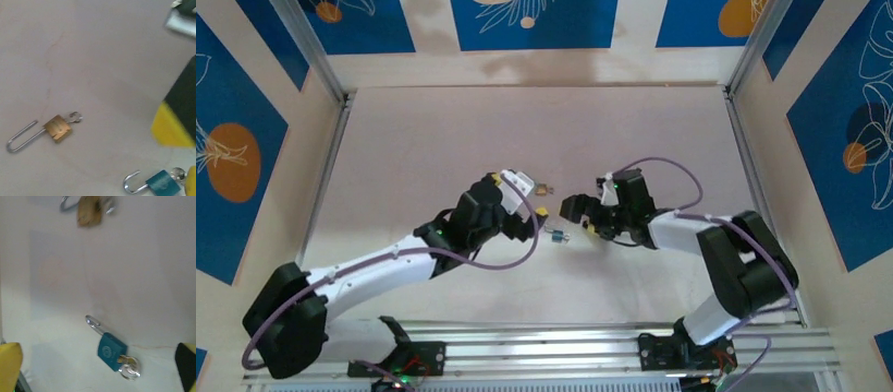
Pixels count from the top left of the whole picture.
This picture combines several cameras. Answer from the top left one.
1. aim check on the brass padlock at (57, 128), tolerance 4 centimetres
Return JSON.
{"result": false}
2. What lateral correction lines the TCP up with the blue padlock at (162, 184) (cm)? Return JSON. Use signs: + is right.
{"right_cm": 9.4}
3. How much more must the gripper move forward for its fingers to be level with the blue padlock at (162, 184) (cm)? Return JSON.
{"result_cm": 9.7}
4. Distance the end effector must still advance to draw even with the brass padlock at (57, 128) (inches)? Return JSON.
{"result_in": 6.6}
